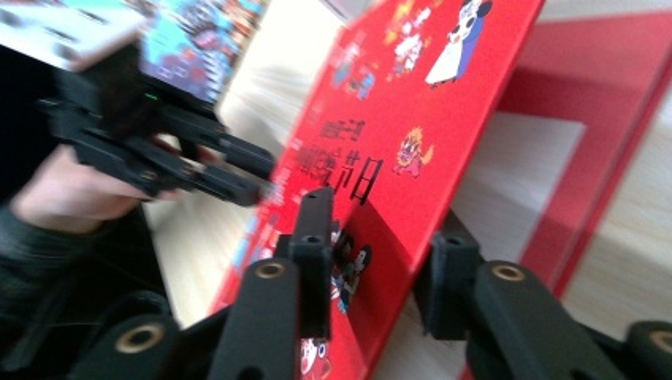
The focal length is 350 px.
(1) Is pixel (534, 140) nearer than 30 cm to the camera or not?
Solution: yes
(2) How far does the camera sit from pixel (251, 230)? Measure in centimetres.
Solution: 24 cm
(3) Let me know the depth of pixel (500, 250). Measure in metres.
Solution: 0.13 m
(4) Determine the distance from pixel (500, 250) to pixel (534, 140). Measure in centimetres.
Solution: 4 cm
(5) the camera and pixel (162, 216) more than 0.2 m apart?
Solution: yes
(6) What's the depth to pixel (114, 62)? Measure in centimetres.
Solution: 20 cm
